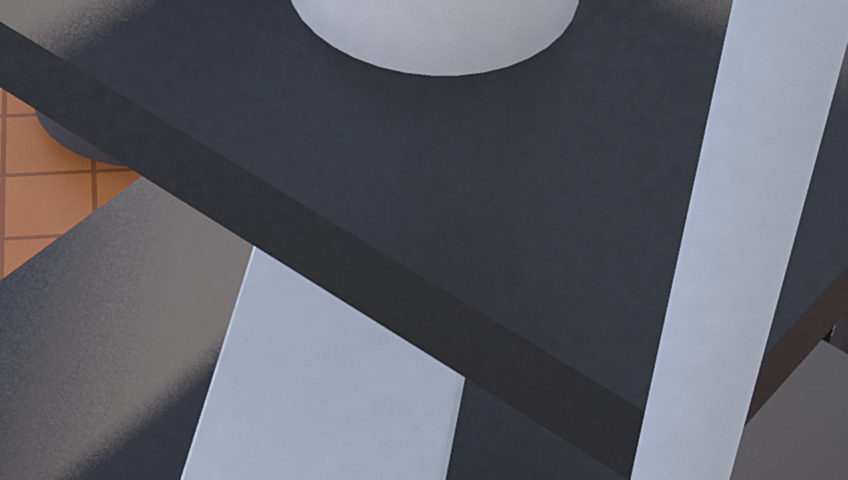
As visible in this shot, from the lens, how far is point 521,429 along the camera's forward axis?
533 mm

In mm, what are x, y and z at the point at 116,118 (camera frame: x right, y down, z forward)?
(-56, -22, 366)

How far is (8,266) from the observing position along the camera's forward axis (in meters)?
0.823

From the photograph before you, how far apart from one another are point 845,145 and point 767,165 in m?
0.108

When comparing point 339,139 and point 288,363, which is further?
point 288,363

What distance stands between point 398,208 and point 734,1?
10.6 cm

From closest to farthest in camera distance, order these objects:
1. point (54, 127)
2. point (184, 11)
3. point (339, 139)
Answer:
point (339, 139) < point (184, 11) < point (54, 127)

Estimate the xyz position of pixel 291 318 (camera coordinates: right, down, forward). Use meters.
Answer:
(-0.034, 0.020, 0.514)

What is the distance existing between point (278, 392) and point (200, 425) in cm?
2.2

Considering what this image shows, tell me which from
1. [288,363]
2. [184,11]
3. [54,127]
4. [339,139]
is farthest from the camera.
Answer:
[54,127]

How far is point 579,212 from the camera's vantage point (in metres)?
0.346

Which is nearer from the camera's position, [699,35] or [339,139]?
[339,139]

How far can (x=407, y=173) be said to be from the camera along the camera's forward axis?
13.79 inches

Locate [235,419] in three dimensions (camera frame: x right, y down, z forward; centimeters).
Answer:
(-4.6, 4.4, 49.0)

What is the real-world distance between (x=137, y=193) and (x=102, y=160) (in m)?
0.282

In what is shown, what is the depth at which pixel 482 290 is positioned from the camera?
0.331 metres

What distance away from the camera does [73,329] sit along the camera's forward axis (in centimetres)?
54.8

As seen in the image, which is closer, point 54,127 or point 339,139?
point 339,139

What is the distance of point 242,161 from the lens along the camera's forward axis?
13.78 inches

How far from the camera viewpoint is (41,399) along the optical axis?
53.0 centimetres

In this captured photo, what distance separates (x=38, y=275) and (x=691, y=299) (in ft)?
1.036

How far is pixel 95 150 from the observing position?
0.860 m
